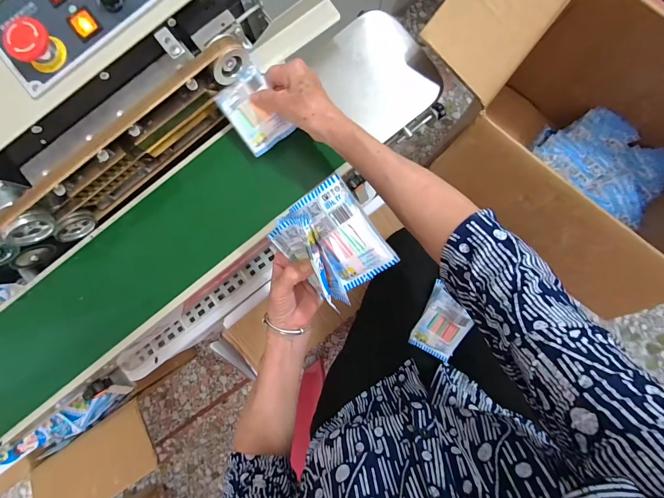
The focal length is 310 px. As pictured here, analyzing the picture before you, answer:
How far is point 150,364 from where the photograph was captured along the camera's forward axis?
0.56 metres

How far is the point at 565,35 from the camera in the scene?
0.51m

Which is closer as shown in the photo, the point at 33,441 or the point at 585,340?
the point at 585,340

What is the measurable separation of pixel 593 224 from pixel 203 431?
0.97 metres

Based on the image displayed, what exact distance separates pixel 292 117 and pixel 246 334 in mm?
400

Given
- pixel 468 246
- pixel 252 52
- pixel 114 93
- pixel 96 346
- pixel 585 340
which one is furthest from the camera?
pixel 96 346

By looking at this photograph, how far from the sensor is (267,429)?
37.6 centimetres

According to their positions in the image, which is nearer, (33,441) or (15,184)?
(15,184)

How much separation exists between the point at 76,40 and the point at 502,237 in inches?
17.87

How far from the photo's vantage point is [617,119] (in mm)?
573

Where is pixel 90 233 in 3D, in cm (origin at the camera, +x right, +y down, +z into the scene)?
(-32.6, -2.1, 42.2)

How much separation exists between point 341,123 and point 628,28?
473 mm

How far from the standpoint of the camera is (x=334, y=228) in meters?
0.30

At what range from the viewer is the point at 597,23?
469 millimetres

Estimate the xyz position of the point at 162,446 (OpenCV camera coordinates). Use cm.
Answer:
(-45.2, 52.6, 83.2)

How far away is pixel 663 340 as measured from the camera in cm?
81.2

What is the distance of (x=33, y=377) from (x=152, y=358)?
15.5 cm

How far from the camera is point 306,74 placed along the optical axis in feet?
1.11

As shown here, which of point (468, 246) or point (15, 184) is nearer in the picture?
point (468, 246)

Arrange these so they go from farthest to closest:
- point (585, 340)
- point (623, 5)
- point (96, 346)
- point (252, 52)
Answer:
point (96, 346), point (623, 5), point (252, 52), point (585, 340)

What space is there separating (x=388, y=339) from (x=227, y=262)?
0.25 m

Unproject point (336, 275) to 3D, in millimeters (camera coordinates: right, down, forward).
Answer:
(5, 28, 326)

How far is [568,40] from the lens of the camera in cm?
51.5
